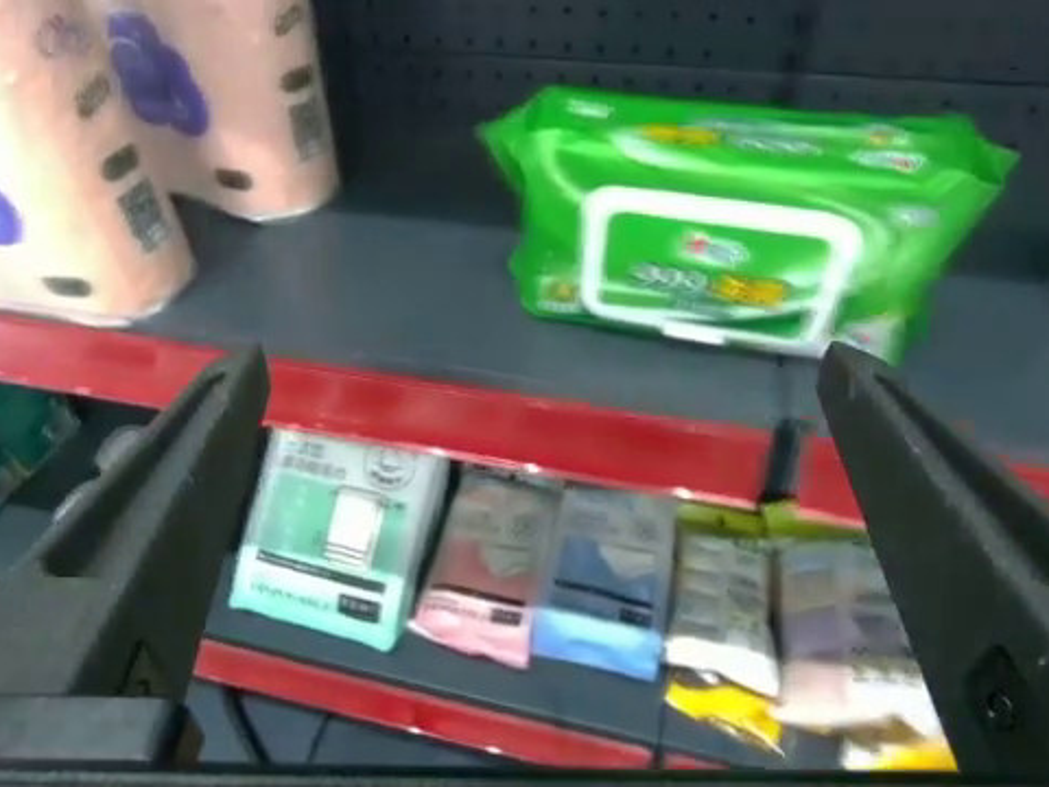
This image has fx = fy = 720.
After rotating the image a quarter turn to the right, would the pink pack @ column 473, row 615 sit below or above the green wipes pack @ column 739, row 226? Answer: above
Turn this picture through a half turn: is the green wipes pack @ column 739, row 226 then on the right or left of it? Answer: left
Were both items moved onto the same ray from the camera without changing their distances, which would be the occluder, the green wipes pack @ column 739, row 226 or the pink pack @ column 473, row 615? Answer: the green wipes pack
